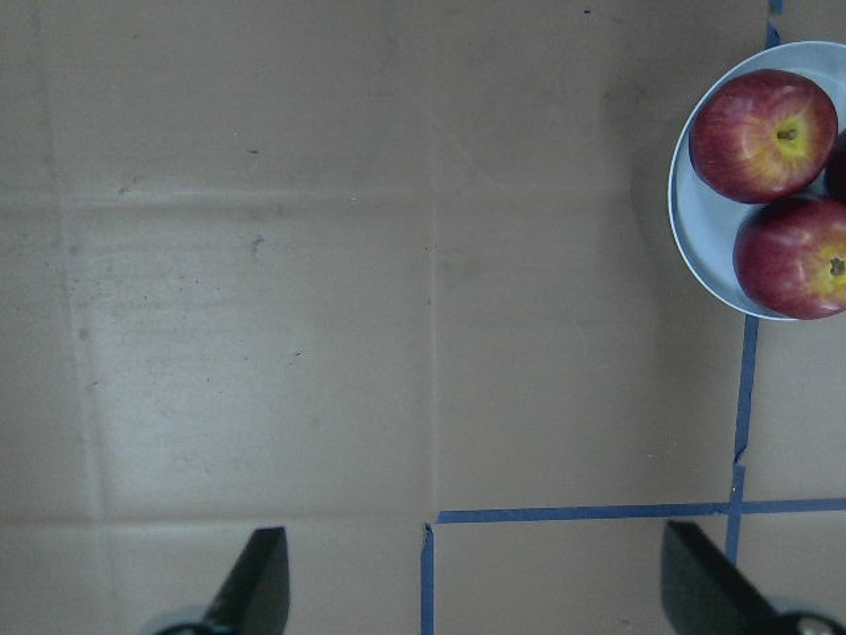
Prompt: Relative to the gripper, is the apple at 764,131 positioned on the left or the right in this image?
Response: Right

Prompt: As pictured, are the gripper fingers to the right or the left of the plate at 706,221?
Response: Left

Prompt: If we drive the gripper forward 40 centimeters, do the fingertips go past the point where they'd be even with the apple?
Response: Yep

